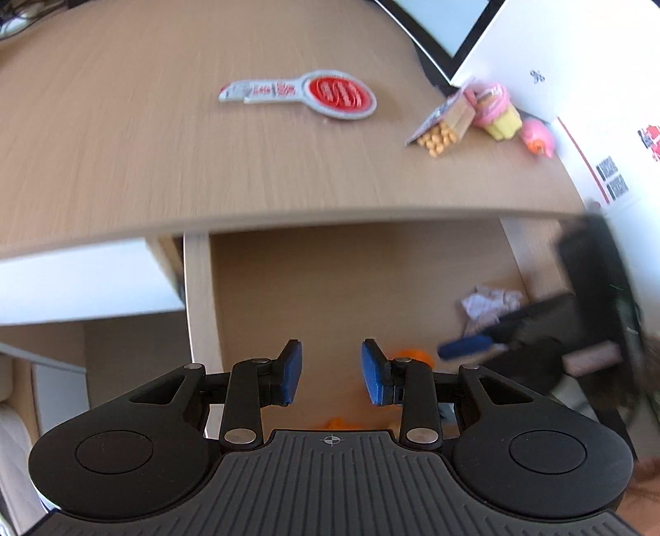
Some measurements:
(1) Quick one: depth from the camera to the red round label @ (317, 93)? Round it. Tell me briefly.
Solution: About 21 centimetres from the camera.
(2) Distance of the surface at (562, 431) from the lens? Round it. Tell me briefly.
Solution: 5 centimetres from the camera.
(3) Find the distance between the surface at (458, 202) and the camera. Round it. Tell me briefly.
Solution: Roughly 23 centimetres from the viewpoint.
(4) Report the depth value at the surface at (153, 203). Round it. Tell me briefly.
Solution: 16 centimetres or so.
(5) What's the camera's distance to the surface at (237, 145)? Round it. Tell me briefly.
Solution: About 19 centimetres from the camera.
